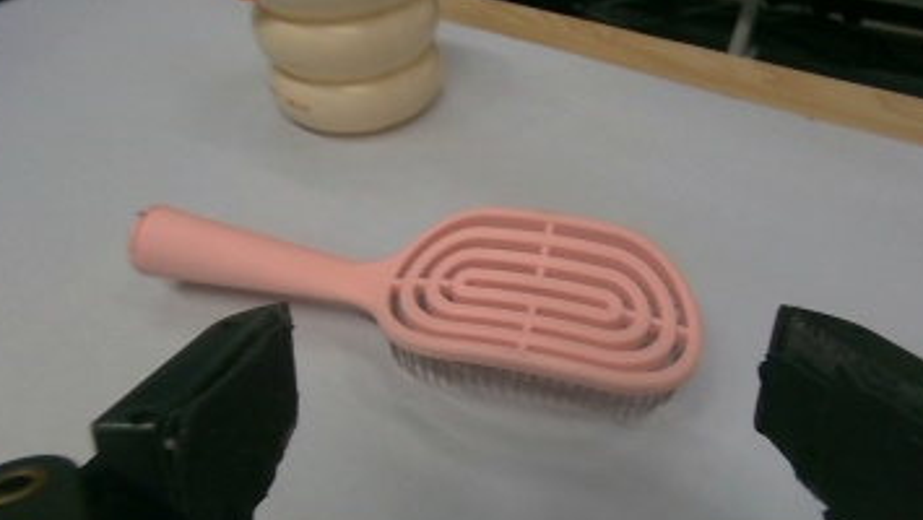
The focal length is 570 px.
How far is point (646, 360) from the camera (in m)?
0.186
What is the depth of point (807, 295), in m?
0.240
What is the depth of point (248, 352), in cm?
7.7
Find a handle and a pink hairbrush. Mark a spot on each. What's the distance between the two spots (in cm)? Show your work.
Handle: at (188, 248), depth: about 22.3 cm
Pink hairbrush: at (526, 297), depth: about 20.1 cm
Gap across the image: about 13.3 cm
Depth gap = 22.3 - 20.1 = 2.2 cm
Straight-line distance = sqrt(gap across the image^2 + depth gap^2) = sqrt(13.3^2 + 2.2^2) = 13.5 cm
